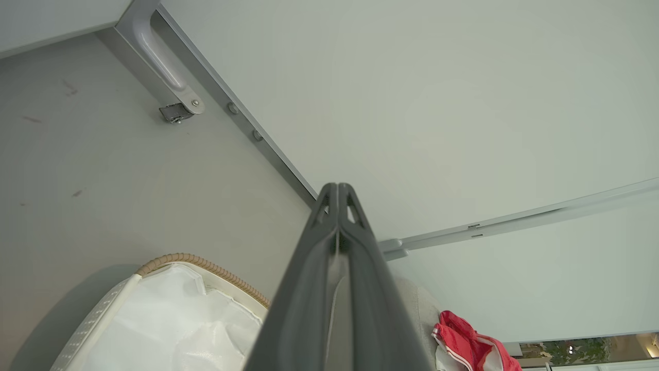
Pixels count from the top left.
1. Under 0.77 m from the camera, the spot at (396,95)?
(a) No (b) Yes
b
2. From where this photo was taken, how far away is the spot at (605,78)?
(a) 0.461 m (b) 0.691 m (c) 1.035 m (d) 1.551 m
a
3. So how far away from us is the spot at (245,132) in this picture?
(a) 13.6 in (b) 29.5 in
b
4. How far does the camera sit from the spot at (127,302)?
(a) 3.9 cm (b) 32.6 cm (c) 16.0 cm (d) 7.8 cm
b
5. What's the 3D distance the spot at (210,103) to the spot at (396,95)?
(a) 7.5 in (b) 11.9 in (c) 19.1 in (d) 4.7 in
c
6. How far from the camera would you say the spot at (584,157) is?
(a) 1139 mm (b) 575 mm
b
